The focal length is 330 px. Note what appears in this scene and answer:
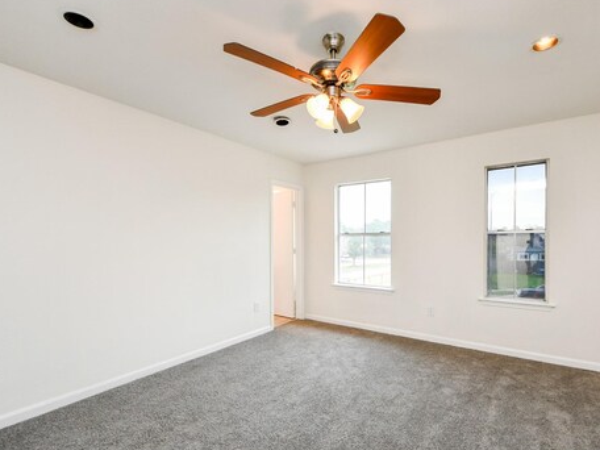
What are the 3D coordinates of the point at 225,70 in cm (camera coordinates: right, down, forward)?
(-52, -112, 250)

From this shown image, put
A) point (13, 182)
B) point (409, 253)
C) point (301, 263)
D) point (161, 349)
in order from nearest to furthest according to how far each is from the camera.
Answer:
1. point (13, 182)
2. point (161, 349)
3. point (409, 253)
4. point (301, 263)

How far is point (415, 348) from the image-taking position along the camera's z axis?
3.74m

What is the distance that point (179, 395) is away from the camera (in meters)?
2.81

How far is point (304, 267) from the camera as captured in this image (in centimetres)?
529

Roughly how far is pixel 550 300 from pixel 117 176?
4.47 metres

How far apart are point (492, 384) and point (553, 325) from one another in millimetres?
1108

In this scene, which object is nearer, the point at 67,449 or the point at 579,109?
the point at 67,449

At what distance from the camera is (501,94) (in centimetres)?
268

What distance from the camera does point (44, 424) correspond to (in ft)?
8.04

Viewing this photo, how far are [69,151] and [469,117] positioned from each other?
363cm

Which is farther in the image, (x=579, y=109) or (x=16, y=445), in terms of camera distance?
(x=579, y=109)

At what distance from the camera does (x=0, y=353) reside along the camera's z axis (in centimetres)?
247

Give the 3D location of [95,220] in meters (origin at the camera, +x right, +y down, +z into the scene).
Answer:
(-1.73, -0.03, 3.00)

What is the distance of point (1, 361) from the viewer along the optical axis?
247 centimetres

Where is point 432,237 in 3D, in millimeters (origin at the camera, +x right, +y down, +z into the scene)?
(1706, 167, 4012)

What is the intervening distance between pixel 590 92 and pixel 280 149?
130 inches

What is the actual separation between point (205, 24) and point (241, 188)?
243 centimetres

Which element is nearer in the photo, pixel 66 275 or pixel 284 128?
pixel 66 275

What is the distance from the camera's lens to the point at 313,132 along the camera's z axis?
3754 millimetres

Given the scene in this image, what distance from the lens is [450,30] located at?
6.32ft

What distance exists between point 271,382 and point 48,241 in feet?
7.08

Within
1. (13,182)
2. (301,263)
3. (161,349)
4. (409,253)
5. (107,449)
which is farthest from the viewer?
(301,263)
